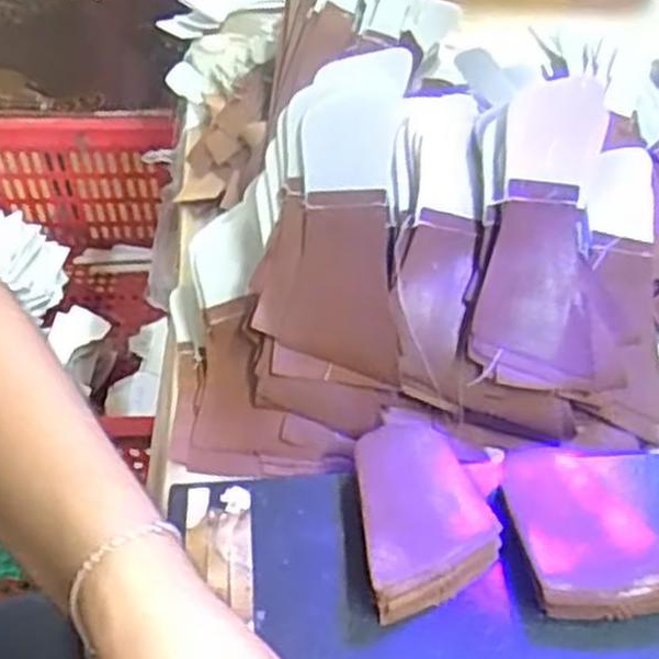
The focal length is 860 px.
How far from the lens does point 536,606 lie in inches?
14.78

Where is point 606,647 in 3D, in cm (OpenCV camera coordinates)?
(11.7, 13.4, 36.0)

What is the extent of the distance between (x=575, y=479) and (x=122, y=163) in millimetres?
707

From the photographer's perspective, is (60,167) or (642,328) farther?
(60,167)

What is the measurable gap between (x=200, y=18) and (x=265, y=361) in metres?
0.393

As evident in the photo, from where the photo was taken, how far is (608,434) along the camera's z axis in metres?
0.451

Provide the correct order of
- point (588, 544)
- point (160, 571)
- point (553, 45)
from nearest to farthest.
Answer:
point (160, 571), point (588, 544), point (553, 45)

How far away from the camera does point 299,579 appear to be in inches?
15.05

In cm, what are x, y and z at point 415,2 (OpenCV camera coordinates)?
(6.0, -23.1, 61.8)

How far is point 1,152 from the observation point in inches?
37.84

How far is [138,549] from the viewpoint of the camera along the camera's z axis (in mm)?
245

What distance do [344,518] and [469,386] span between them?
96 millimetres

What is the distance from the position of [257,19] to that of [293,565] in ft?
1.707

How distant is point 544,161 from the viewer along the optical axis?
450mm

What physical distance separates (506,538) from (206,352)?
198mm

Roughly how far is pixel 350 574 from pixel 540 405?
136mm

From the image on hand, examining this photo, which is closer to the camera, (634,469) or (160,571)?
(160,571)

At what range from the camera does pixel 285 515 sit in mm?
406

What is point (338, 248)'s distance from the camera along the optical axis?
1.452 ft

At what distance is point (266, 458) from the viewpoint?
1.477 ft

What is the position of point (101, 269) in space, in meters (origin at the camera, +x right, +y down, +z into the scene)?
(-0.281, -0.073, 1.051)

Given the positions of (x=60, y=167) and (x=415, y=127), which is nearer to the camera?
(x=415, y=127)

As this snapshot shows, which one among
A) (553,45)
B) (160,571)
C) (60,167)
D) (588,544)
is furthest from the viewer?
(60,167)
